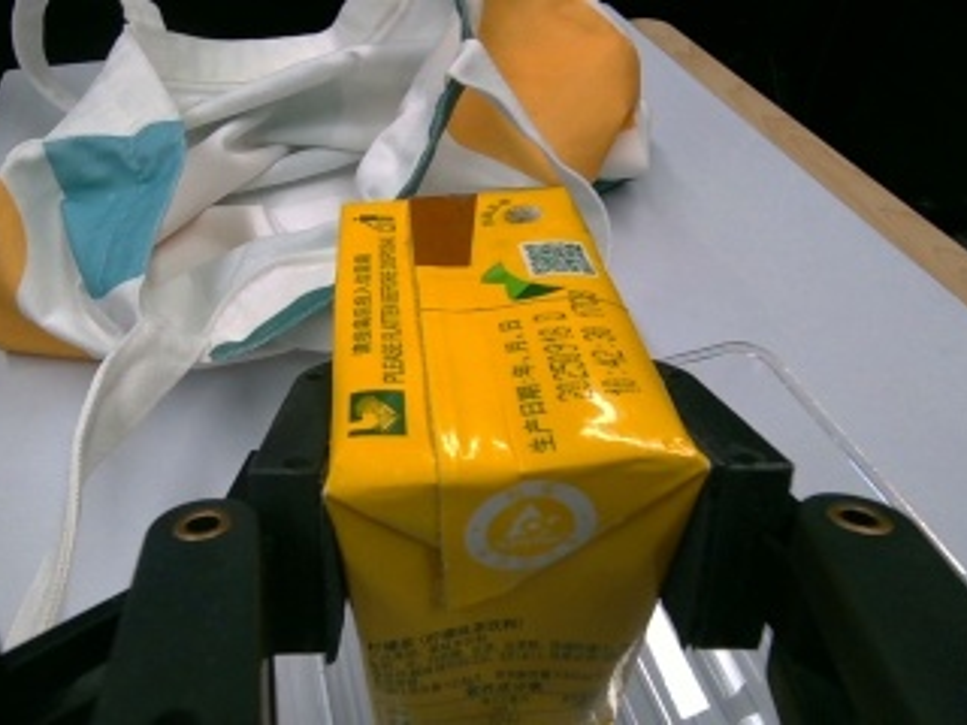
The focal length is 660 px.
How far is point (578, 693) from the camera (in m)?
0.097
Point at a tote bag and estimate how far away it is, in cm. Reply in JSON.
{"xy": [300, 122], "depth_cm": 38.6}
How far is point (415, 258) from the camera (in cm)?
9.1
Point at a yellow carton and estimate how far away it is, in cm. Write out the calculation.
Pixel: (518, 466)
Opposite edges: (330, 456), (699, 456)
Size in pixels = 699 - 330 = 369 px
Physical size: about 3.7 cm
Distance from the camera = focal length * physical size / size in pixels = 660 * 3.7 / 369 = 6.6 cm
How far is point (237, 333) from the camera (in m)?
0.243
